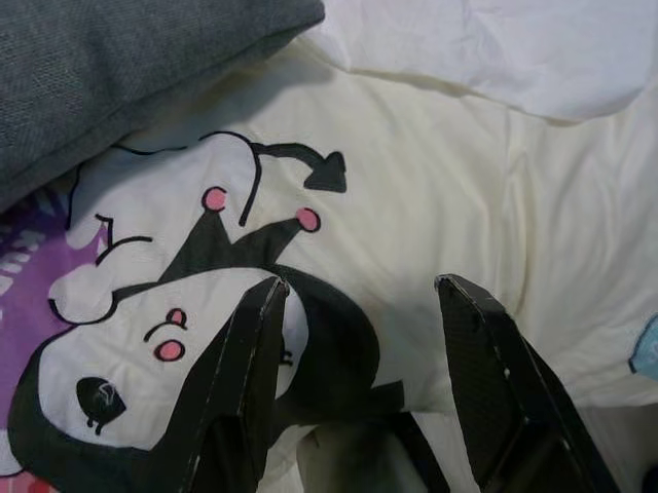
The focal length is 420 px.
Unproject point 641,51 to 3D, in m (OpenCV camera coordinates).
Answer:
(0.145, -0.091, 0.192)

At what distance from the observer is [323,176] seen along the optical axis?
0.190 metres

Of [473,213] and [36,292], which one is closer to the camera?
[36,292]

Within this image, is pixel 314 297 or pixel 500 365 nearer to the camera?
pixel 500 365

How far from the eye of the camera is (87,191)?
0.171 meters

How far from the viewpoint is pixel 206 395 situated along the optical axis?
71 mm

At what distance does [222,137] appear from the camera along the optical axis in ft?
0.598

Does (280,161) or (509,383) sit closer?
(509,383)

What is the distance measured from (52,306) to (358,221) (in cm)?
13.0

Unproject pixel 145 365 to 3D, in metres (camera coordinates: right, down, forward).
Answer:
(-0.074, 0.048, 0.167)

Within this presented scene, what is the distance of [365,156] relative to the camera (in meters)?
0.190

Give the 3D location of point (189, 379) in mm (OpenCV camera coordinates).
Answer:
(-25, 23, 73)

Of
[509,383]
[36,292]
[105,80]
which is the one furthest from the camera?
[36,292]

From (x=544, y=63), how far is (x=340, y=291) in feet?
0.473

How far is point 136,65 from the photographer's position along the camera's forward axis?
13.5 cm

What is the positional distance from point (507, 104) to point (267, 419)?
177 mm

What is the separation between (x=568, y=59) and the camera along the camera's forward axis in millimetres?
194

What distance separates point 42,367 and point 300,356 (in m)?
0.104

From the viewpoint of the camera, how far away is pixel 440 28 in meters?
0.204

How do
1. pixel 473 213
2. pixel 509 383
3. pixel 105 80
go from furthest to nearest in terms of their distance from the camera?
pixel 473 213 > pixel 105 80 > pixel 509 383

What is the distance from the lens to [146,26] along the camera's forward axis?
130 mm

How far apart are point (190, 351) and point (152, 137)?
0.092 m

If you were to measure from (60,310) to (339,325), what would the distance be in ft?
0.381
